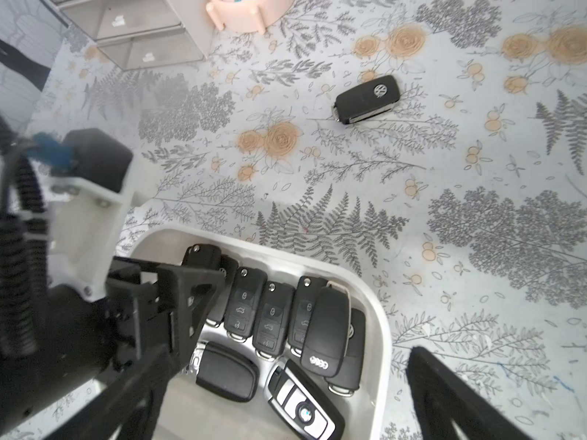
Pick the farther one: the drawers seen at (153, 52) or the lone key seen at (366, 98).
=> The drawers is further away.
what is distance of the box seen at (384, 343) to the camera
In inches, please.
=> It's 6.7 in away.
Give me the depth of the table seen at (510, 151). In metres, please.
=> Close to 0.234 m.
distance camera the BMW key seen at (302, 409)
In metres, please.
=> Roughly 0.216 m.
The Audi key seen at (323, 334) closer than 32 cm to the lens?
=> yes
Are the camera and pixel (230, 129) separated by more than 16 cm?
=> yes
